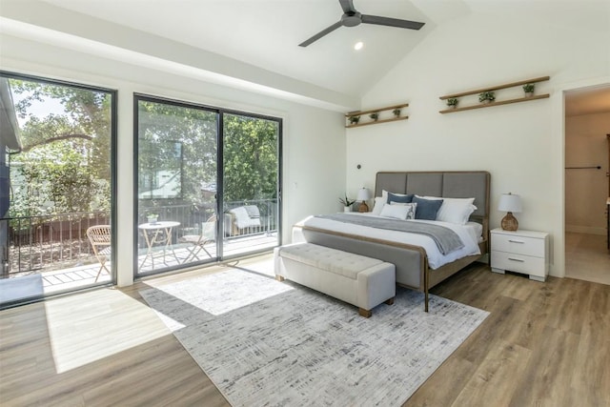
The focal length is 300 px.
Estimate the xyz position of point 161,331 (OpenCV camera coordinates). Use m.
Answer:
(-1.24, 1.10, 2.58)

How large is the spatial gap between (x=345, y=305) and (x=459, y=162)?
10.4 feet

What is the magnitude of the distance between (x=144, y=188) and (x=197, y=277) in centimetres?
135

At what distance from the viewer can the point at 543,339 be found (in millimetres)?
2398

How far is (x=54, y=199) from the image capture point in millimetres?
3289

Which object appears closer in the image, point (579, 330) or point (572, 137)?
point (579, 330)

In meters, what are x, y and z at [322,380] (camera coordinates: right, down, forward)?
(0.11, 1.15, 1.95)

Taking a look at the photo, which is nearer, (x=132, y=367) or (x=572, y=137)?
(x=132, y=367)

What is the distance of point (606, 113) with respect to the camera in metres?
6.05

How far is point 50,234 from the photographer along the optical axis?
10.9ft

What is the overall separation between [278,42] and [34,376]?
4180 mm

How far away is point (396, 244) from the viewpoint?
3139 millimetres

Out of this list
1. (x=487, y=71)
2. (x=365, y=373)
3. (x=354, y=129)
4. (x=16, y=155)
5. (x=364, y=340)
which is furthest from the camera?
(x=354, y=129)

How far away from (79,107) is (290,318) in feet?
10.9

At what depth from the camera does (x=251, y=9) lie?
3451mm

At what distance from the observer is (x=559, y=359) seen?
2137 mm

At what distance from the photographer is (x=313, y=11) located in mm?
3736

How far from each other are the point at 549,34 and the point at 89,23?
17.8ft

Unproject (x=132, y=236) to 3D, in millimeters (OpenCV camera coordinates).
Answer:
(-2139, 412, 3701)

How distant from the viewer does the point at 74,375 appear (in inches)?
79.0

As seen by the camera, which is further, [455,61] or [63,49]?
[455,61]

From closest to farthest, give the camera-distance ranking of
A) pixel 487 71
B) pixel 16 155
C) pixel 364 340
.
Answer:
pixel 364 340 → pixel 16 155 → pixel 487 71

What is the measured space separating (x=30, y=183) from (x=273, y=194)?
316 centimetres
